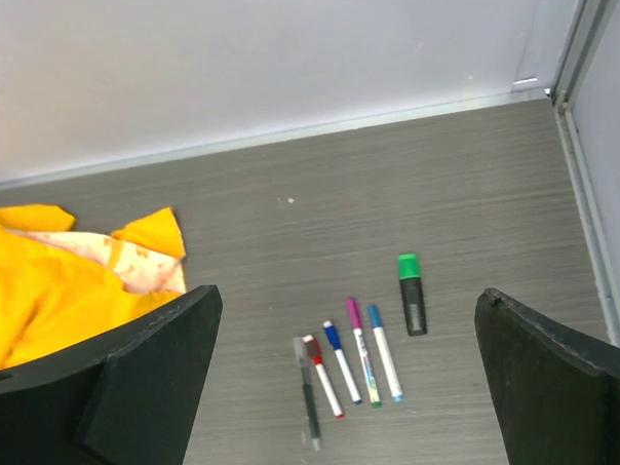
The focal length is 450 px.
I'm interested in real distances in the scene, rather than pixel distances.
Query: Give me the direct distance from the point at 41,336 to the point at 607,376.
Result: It's about 74.5 cm.
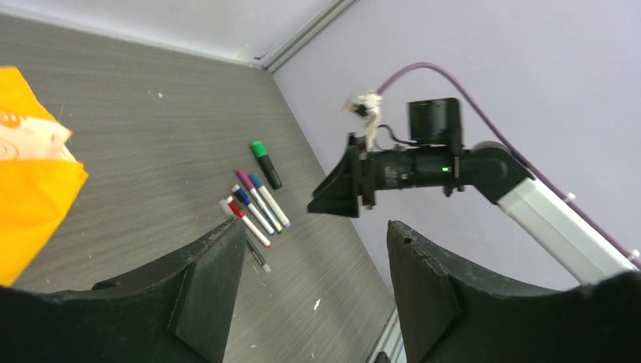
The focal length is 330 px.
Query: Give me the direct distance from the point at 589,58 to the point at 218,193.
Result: It's about 73.3 cm.
